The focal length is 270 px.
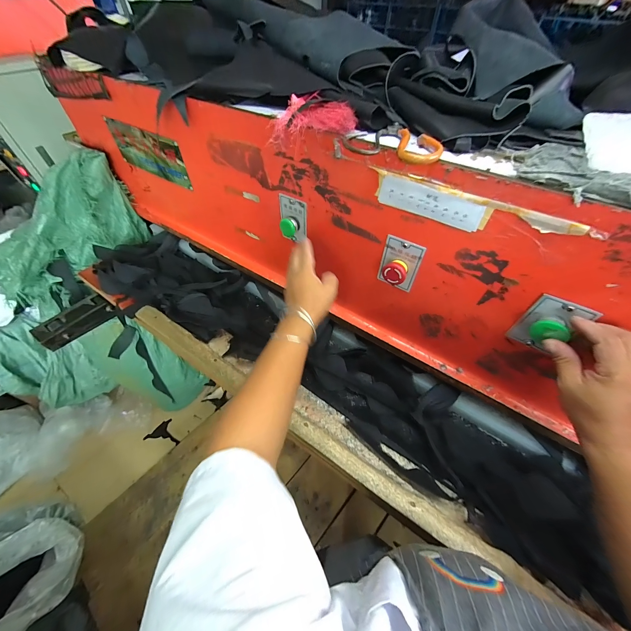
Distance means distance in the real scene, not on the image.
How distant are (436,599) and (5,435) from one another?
73.39 inches

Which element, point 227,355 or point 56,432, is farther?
point 56,432

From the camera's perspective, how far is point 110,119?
2.106ft

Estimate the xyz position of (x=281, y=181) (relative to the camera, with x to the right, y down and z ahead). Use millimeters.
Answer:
(-59, -231, 459)

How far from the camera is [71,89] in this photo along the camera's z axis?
0.620 m

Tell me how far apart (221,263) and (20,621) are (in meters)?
1.268

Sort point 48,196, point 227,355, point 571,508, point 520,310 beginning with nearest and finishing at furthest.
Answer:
1. point 520,310
2. point 571,508
3. point 227,355
4. point 48,196

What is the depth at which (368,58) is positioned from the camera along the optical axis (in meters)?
0.411

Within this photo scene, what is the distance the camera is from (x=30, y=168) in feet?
3.248

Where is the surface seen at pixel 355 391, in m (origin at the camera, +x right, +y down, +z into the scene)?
(0.083, 0.156, 0.552)

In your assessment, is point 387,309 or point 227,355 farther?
point 227,355

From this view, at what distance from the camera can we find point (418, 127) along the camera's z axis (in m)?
0.359

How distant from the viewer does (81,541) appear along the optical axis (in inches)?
40.04

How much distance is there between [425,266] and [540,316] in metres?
0.159

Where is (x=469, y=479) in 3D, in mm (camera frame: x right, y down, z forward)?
(254, 271, 442)

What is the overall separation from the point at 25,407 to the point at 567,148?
217.8 centimetres

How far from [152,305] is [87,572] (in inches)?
46.50

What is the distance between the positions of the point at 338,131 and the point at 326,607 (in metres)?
0.460

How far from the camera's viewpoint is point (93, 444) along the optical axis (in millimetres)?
1376

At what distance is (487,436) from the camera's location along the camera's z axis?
0.523 meters

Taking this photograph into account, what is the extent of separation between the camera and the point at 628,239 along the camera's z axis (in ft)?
0.833

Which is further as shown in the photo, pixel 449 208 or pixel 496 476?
pixel 496 476

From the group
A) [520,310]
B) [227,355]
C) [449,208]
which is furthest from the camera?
[227,355]
